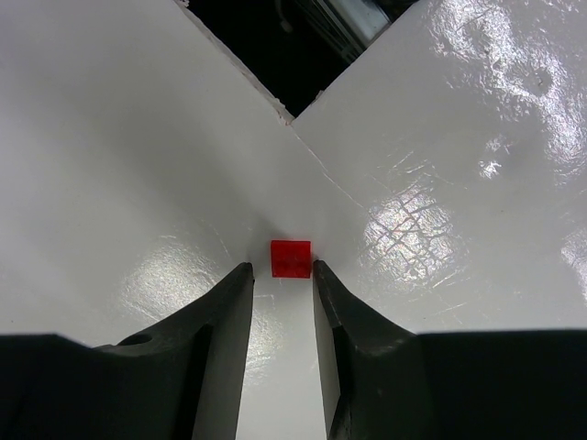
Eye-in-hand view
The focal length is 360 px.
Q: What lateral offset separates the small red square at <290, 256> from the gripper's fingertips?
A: From here, 0.3 cm right.
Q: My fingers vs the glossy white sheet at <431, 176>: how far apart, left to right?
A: Estimate: 5.5 cm right.
